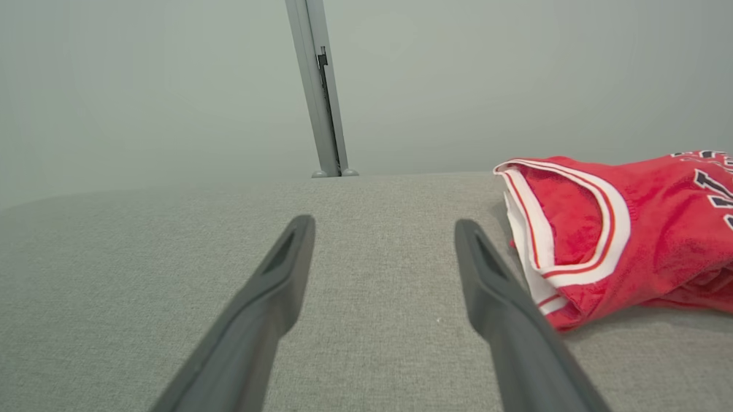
Question: what is distance of the surface at [593, 141] to the camera
I need it in m. Roughly is fine.
Answer: 0.69

Question: How far away from the viewer does the surface at [712, 265] sit (m)? Roughly is fine.
Answer: 0.20

Question: From this vantage point, how far off is the surface at [632, 201] (m)? Roughly is fine.
Answer: 0.25

Question: The surface at [593, 141] and the surface at [719, 49]: distance (m)? Roughly is fine.
Answer: 0.25

Question: What's the depth of the surface at [255, 186] in this frame (m)? Roughly is fine.
Answer: 0.52

